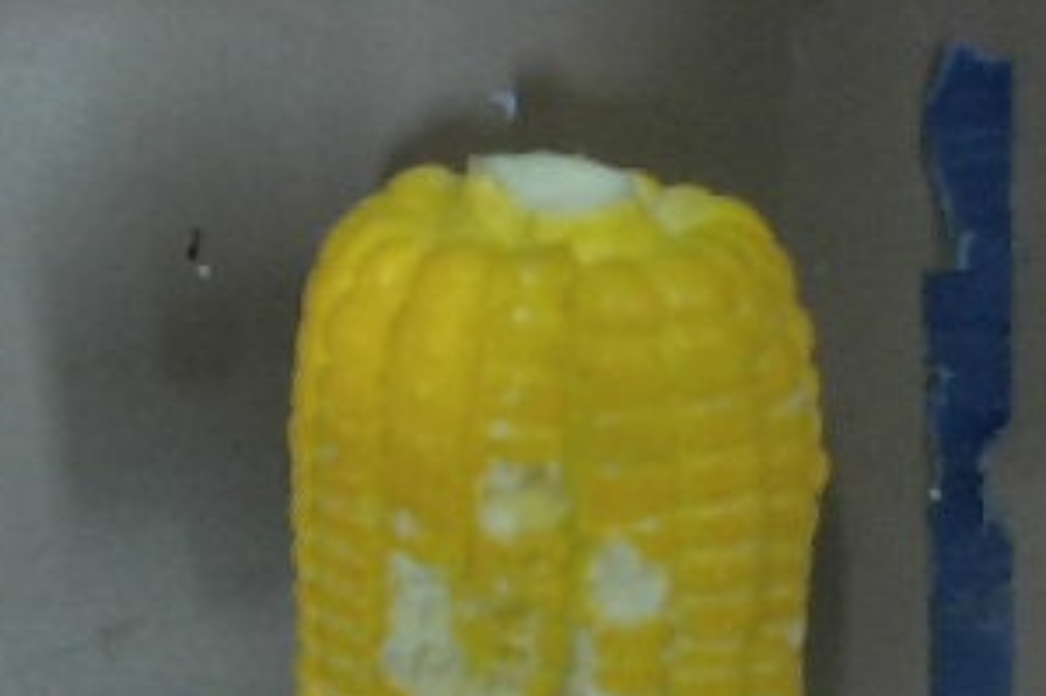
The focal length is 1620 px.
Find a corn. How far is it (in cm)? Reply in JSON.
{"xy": [554, 438], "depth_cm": 13.9}
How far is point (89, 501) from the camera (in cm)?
18.2
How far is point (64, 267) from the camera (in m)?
0.175
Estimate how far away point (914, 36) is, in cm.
16.6
